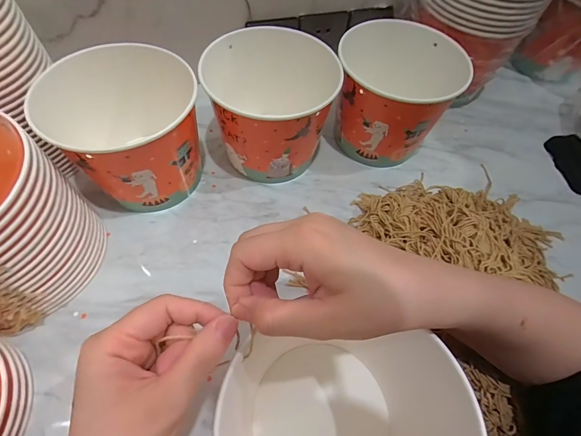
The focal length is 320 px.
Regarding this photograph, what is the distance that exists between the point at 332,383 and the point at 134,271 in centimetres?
25.1

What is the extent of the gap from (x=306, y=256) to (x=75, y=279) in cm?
29.6

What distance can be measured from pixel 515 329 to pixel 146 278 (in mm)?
353

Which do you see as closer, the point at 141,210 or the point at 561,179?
the point at 141,210

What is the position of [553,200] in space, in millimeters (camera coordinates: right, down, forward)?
(378, -25, 461)

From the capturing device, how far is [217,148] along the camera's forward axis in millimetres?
475

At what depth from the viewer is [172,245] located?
391mm

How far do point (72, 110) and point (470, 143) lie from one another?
1.870 ft

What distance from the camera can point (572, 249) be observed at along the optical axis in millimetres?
427

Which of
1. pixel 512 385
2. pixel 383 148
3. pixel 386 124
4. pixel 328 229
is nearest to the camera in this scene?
pixel 328 229

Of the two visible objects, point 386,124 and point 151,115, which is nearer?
point 386,124

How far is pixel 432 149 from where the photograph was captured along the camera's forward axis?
504 millimetres

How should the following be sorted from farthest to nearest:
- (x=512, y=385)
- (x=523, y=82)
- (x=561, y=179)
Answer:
(x=523, y=82), (x=561, y=179), (x=512, y=385)

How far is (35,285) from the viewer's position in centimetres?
30.2

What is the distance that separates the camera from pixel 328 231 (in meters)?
0.187

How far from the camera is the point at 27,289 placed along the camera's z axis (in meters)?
0.296

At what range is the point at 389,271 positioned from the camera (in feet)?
0.602

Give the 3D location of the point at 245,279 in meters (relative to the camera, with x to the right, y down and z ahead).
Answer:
(-0.028, 0.039, 0.202)

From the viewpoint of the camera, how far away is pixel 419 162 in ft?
1.609

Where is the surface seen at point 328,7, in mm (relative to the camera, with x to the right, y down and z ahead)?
(60, -331, 504)

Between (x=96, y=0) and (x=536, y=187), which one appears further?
(x=536, y=187)

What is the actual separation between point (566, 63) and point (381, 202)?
49.7cm

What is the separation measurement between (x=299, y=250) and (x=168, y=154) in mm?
232
